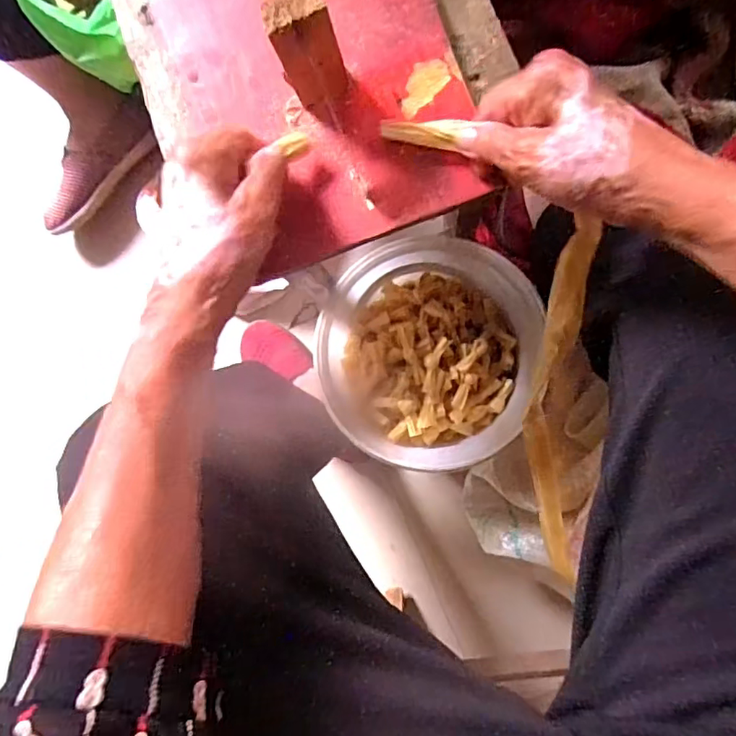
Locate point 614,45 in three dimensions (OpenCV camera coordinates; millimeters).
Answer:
(300, -391, 667)

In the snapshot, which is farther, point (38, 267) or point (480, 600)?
point (38, 267)

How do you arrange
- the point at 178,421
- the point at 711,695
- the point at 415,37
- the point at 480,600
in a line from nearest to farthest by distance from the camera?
the point at 178,421
the point at 711,695
the point at 415,37
the point at 480,600

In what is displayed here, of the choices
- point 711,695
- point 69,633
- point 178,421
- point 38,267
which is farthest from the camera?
point 38,267

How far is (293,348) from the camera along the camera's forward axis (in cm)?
75.2

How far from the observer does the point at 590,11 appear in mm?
649

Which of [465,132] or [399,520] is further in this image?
[399,520]

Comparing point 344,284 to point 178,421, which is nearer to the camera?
point 178,421

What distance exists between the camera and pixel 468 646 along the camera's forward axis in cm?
73.9

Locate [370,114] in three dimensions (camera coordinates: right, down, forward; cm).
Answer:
(0.2, -15.5, 33.6)

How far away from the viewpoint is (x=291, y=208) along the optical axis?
0.344 meters

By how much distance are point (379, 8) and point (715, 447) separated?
0.328 m

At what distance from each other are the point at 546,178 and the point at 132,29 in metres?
0.300

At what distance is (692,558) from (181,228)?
328 mm

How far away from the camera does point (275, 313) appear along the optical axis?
79.7 cm

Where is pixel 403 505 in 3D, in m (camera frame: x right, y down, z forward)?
(0.050, 0.190, 0.761)

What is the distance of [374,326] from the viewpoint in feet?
2.199

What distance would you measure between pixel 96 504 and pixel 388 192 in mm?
234

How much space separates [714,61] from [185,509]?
0.767 metres

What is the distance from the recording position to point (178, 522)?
0.262 metres

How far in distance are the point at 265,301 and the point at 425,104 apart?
0.491 metres

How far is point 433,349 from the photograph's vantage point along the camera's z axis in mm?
638

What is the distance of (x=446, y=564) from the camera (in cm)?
75.1
